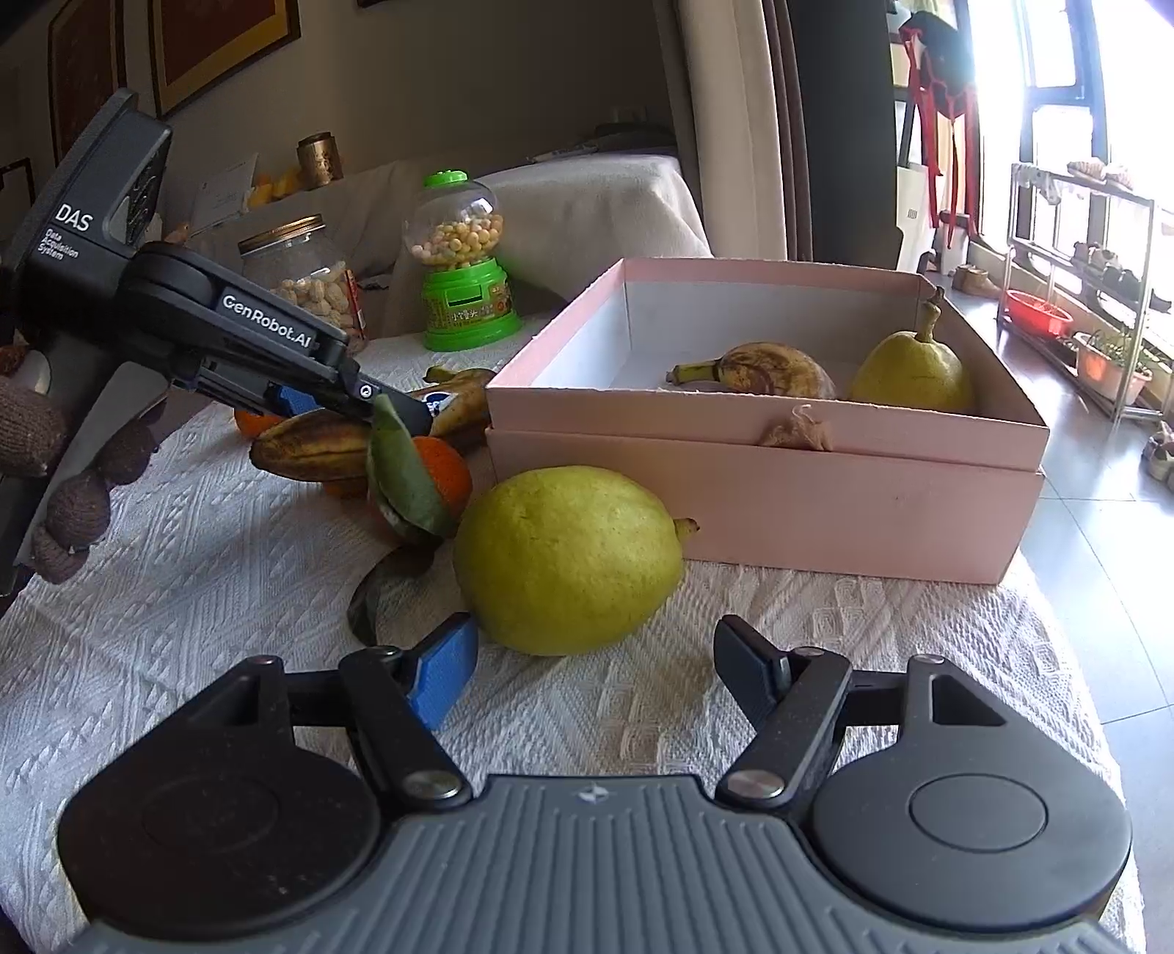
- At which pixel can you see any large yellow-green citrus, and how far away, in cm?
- x=565, y=557, 14.6 centimeters
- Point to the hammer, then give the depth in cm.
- Not in frame
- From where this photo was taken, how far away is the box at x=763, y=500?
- 18.2 centimeters
